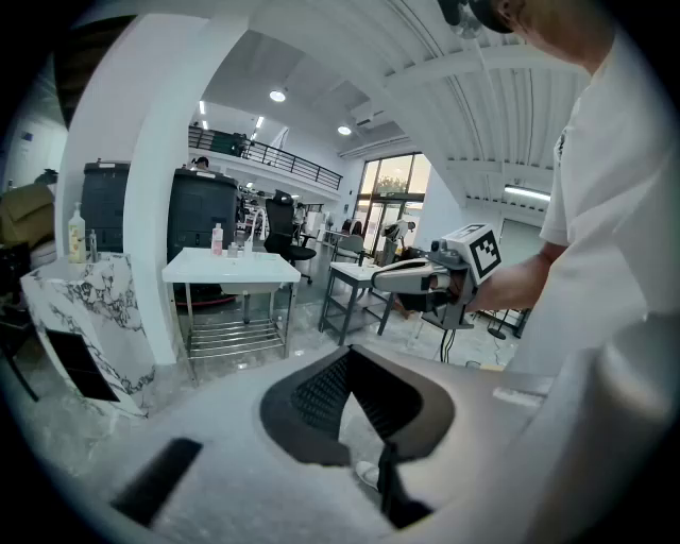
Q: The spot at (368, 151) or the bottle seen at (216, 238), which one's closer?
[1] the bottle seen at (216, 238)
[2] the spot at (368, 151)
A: [1] the bottle seen at (216, 238)
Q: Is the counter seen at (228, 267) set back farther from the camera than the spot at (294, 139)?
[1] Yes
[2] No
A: [2] No
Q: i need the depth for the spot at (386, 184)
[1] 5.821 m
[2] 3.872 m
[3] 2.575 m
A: [1] 5.821 m
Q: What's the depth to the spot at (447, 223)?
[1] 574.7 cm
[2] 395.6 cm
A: [2] 395.6 cm
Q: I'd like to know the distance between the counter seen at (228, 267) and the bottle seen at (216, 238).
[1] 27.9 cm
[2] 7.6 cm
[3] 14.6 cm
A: [1] 27.9 cm
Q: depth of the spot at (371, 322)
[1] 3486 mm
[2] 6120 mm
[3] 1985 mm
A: [3] 1985 mm
